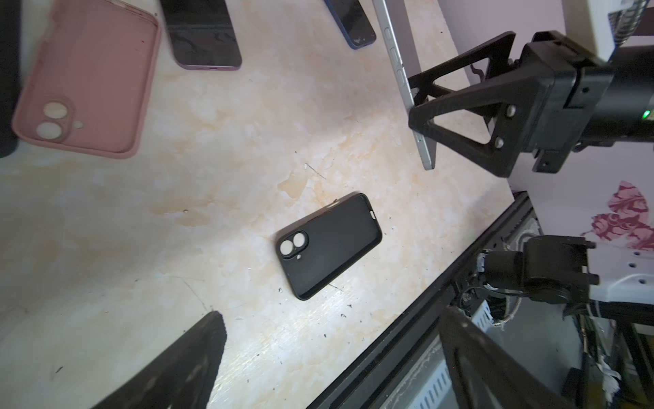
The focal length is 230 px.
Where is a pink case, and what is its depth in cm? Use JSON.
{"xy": [96, 57], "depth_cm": 21.3}
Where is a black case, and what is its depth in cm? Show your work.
Position in the image: (343, 233)
Edge pixels: (314, 217), (345, 269)
Span in the image = sqrt((345 - 314)**2 + (269 - 217)**2) = 61 px
Real span ~ 7.6 cm
Distance = focal length * real span / span in the image = 230 * 7.6 / 61 = 28.7 cm
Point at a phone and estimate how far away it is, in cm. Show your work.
Position in the image: (198, 21)
Edge pixels: (170, 41), (232, 26)
Span in the image = sqrt((232 - 170)**2 + (41 - 26)**2) = 64 px
Real span ~ 7.3 cm
Distance = focal length * real span / span in the image = 230 * 7.3 / 64 = 26.2 cm
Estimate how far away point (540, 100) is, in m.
0.130
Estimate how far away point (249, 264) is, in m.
0.246
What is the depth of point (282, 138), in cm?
29.3
